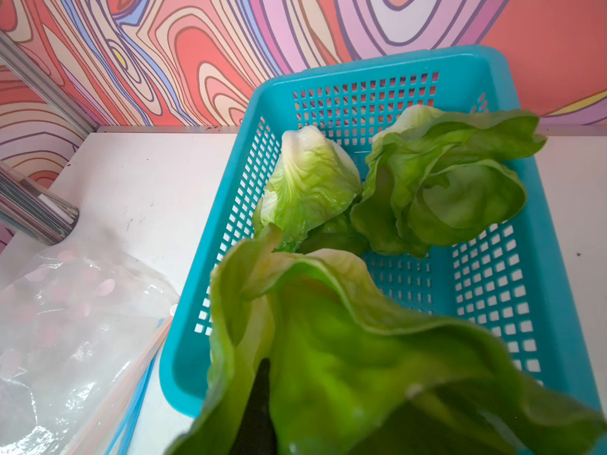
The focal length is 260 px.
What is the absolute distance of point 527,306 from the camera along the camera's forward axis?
0.182 metres

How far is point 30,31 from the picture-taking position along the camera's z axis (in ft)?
1.427

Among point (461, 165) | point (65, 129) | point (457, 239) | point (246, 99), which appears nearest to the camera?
point (461, 165)

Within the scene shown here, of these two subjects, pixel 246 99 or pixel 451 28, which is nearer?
pixel 451 28

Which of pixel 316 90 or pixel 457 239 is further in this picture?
pixel 316 90

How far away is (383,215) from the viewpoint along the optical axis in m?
0.219

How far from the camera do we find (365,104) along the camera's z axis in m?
0.332

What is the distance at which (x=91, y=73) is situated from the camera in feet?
1.598

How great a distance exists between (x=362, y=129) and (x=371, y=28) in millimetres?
109

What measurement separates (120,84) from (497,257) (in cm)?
66.8

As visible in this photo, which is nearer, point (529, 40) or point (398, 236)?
point (398, 236)

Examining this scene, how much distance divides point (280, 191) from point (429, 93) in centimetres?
20.1

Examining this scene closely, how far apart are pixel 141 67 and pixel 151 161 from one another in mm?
159

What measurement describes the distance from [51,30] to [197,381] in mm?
640

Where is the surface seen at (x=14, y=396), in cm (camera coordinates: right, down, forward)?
(-30.8, 16.8, 23.7)

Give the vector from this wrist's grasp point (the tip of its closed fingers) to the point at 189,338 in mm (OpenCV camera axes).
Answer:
(-90, 40, 118)

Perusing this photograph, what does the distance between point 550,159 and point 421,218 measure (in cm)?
22.4

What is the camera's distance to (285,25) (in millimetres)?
340

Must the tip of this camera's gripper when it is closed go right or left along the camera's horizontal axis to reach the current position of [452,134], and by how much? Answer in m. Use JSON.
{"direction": "right", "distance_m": 0.109}

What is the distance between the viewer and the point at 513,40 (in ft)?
0.991

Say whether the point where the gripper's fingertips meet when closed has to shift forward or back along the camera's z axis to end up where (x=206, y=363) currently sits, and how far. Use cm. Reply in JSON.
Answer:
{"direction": "forward", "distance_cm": 12.8}

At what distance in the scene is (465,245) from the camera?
260 millimetres

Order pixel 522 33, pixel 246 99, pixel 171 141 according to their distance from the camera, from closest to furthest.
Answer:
pixel 522 33 < pixel 246 99 < pixel 171 141

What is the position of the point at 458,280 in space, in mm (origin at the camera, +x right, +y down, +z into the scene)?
(143, 46, 256)

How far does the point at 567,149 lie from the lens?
325 millimetres

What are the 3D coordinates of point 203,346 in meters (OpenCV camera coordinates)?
(-0.093, 0.103, 0.227)

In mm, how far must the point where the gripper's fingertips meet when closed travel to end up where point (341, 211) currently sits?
155
